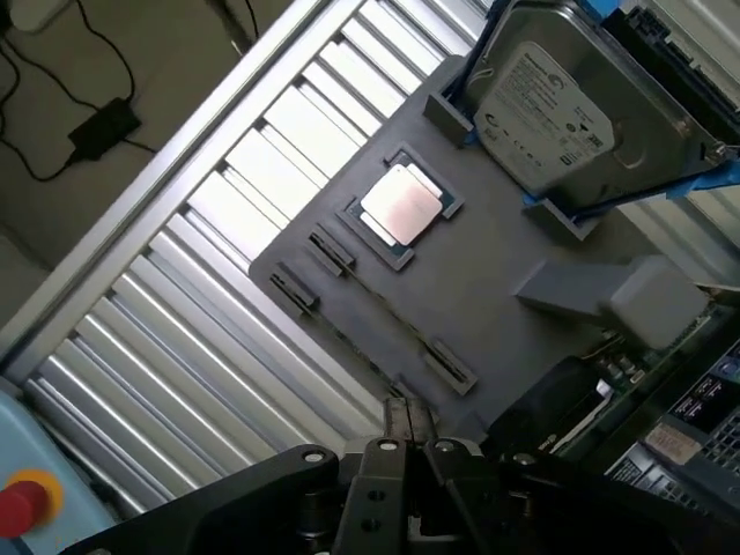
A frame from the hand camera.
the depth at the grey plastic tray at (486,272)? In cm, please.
30.7 cm

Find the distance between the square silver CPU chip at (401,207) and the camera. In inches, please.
11.5 in

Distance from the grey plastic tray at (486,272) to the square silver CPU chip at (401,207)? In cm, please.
7.2 cm

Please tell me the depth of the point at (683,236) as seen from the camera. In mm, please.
314 mm

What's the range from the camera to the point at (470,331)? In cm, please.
30.8 cm

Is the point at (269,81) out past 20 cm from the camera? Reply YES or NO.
YES

